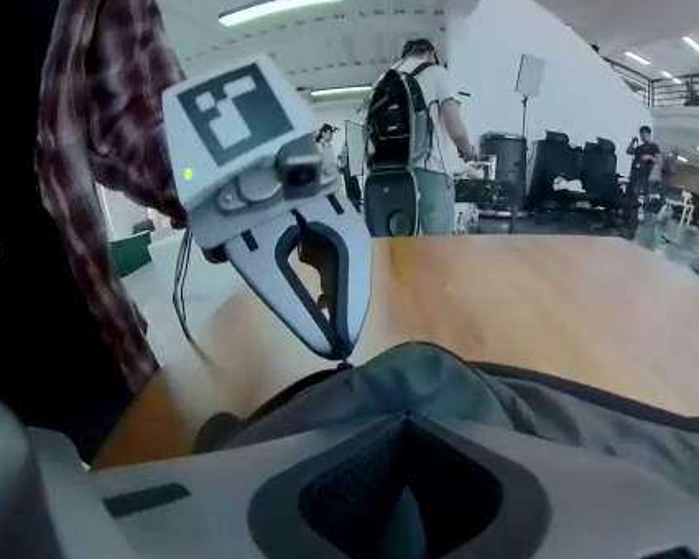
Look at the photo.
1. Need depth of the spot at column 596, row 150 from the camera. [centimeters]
Approx. 193.9 centimeters
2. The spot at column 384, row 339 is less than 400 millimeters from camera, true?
Yep
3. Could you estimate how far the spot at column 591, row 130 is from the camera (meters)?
Approx. 2.299 meters
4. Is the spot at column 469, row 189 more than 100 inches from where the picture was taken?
Nope
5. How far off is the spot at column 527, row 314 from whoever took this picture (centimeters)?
Approx. 25.9 centimeters
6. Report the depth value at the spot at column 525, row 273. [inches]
Approx. 14.1 inches
